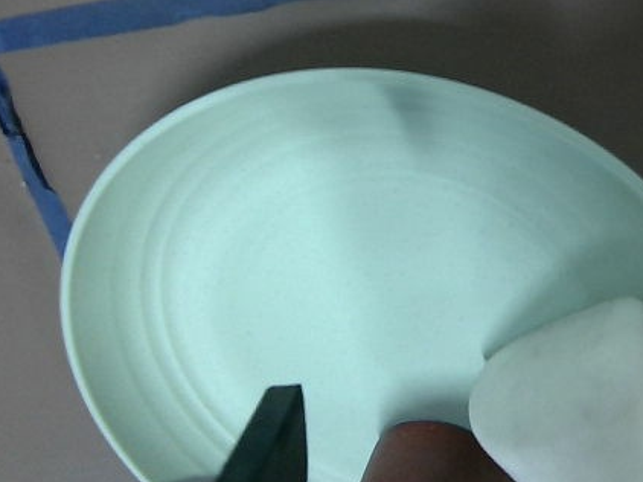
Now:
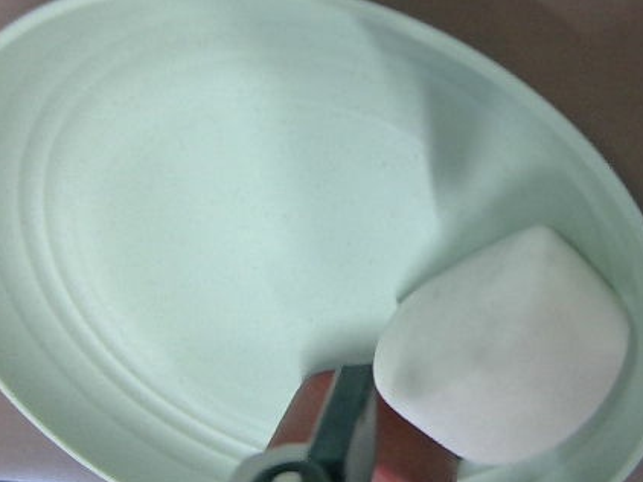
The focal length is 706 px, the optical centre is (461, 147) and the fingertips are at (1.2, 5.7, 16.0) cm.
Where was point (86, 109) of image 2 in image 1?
[197, 200]
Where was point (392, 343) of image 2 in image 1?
[489, 398]
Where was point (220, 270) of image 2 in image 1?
[313, 333]
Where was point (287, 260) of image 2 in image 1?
[375, 318]
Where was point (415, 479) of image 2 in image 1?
out of view
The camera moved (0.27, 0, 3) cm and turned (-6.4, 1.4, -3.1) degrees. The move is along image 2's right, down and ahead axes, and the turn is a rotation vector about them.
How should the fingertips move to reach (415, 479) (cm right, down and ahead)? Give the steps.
Same point in image 1: out of view, so can't triangulate
Depth by eye ≈ 18.9 cm
Right of the camera = (x - centre x) * depth / focal length = (415 - 461) * 18.9 / 706 = -1.2 cm
Down from the camera = (y - centre y) * depth / focal length = (479 - 147) * 18.9 / 706 = 8.9 cm
From the fingertips = (right, down, depth) - fingertips = (-1.2, 8.9, 18.9) - (1.2, 5.7, 16.0) = (-2.4, 3.2, 2.9) cm
Between the fingers? no
